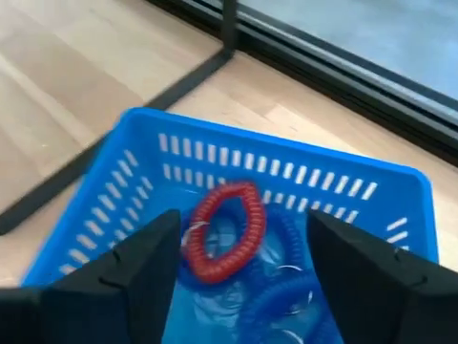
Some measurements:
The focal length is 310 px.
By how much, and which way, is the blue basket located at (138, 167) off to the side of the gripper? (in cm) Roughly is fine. Left 6 cm
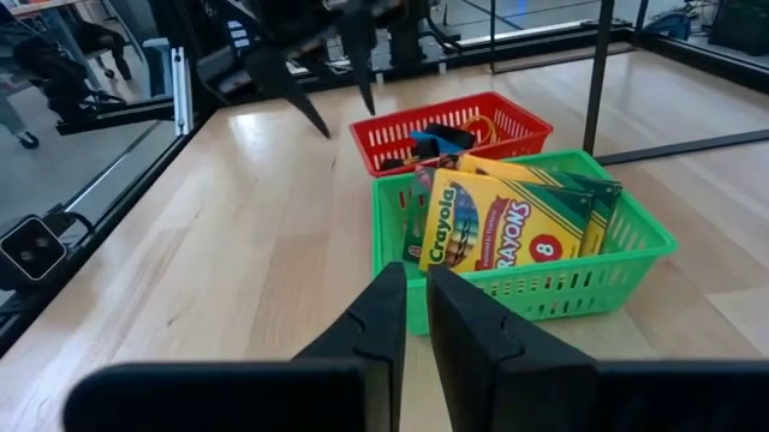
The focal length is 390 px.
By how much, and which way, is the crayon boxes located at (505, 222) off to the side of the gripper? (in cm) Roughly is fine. Right 6 cm
